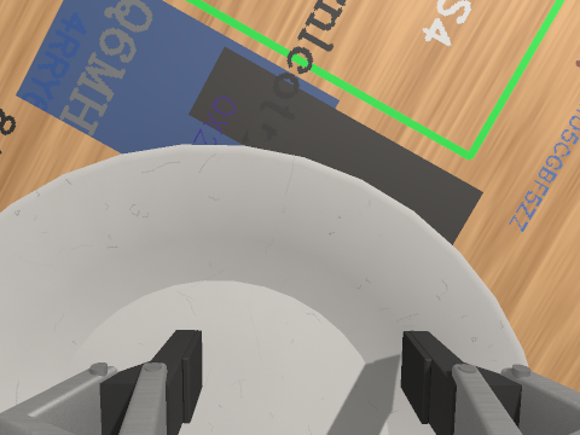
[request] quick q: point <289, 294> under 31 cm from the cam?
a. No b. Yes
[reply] b
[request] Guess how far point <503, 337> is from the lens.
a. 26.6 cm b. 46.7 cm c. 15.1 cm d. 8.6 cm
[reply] c
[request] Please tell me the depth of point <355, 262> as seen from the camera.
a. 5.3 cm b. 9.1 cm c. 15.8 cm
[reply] c
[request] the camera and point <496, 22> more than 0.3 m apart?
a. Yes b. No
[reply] b
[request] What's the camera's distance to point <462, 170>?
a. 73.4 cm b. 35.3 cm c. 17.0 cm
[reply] c
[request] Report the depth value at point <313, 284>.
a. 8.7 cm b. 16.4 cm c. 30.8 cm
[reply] b
